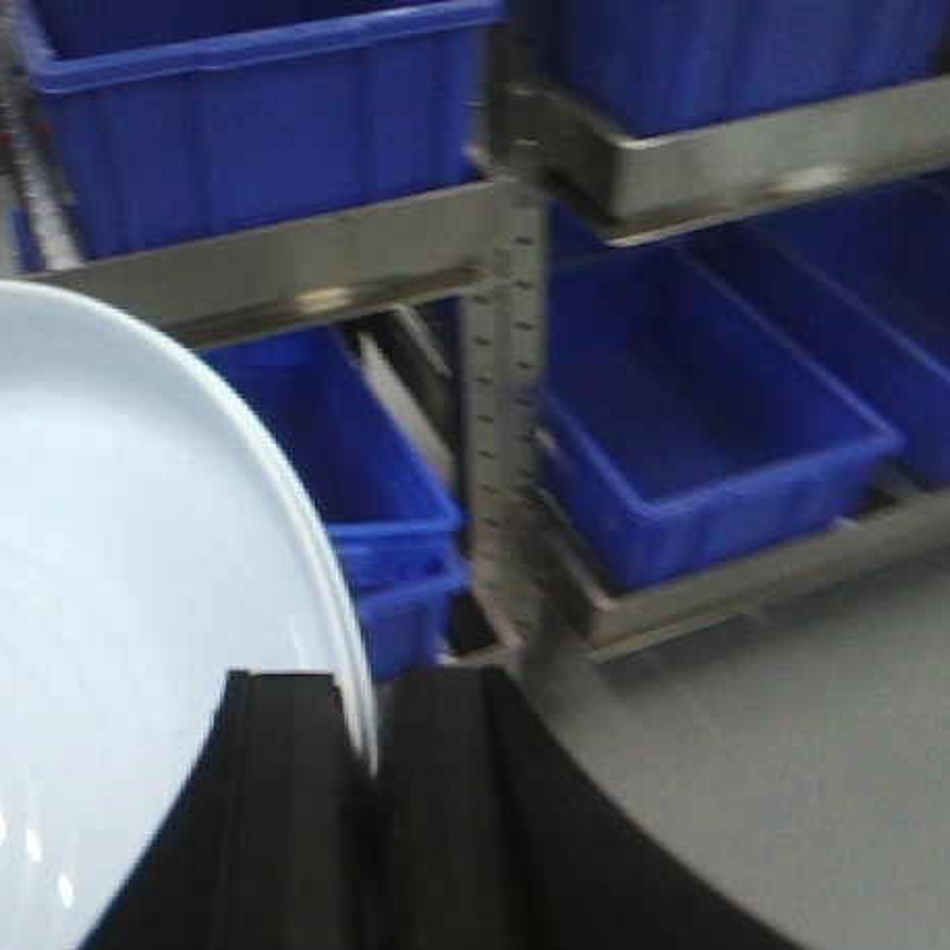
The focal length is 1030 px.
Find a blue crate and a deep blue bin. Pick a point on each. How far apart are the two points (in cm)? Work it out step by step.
Blue crate: pixel (202, 119), depth ~ 76.1 cm
Deep blue bin: pixel (662, 63), depth ~ 92.2 cm
Gap across the image ~ 39.8 cm
Depth gap = 92.2 - 76.1 = 16.1 cm
Straight-line distance = sqrt(gap across the image**2 + depth gap**2) = sqrt(39.8**2 + 16.1**2) = 42.9 cm
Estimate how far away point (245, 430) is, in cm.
16.4
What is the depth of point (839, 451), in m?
1.260
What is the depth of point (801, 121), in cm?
98.8
